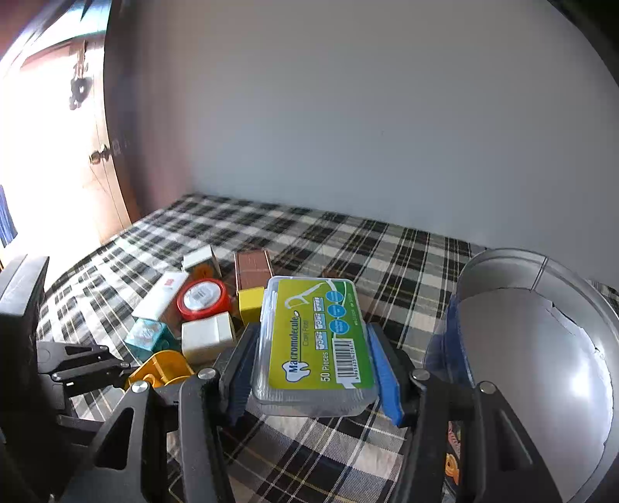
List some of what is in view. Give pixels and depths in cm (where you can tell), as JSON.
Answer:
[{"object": "green label", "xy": [315, 341], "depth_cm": 9.9}, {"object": "clear bin", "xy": [542, 348]}]

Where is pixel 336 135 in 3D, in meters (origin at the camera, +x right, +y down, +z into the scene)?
(0.039, -0.210, 0.338)

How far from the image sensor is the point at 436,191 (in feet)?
1.022

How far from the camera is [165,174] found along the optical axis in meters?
0.603

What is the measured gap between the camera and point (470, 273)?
0.597ft

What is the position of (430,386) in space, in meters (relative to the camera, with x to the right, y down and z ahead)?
(0.040, 0.041, 0.066)

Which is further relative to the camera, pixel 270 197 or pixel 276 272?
pixel 270 197

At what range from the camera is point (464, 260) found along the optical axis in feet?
0.936

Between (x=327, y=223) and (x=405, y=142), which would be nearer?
(x=405, y=142)

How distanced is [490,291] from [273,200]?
0.412 meters

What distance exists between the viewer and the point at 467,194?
0.943 ft

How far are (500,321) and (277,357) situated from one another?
0.755 feet

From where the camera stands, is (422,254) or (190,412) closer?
(190,412)

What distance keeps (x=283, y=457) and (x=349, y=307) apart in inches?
4.38

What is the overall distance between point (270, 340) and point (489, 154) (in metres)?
0.356

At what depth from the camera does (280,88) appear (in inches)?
12.84

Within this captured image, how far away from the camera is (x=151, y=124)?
1.692 feet

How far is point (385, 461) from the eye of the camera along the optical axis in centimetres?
11.1
